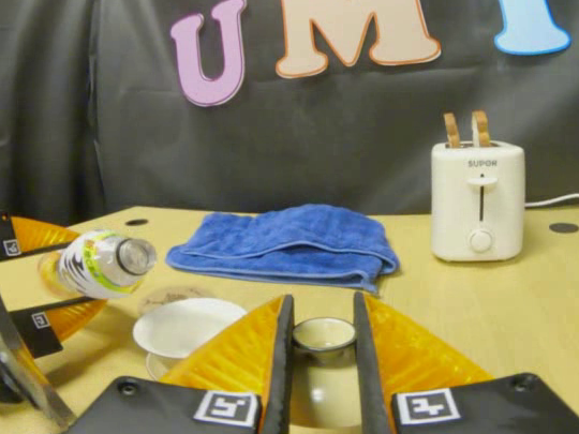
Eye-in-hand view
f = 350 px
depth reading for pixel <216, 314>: 27.3cm
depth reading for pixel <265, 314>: 13.7cm
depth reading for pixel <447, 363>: 8.9cm
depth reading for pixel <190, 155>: 94.3cm
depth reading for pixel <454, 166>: 37.9cm
